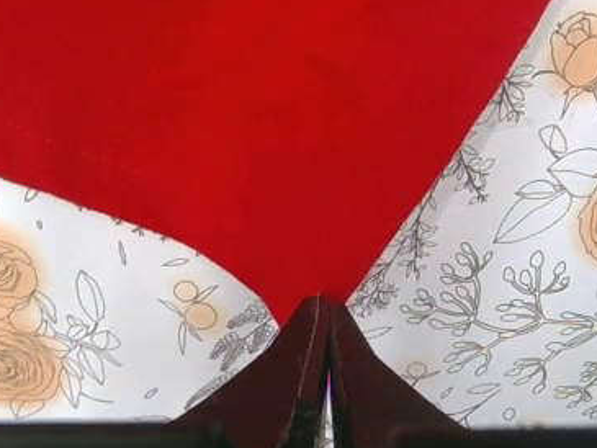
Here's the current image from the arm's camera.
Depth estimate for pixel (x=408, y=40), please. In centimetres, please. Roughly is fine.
16 centimetres from the camera.
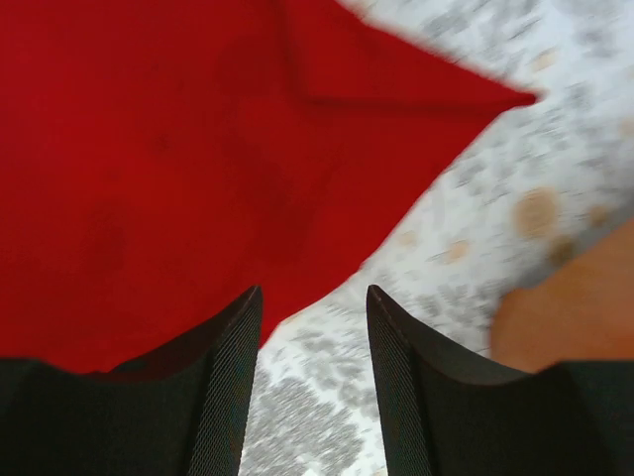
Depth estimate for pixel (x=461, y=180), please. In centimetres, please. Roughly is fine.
27 centimetres from the camera.
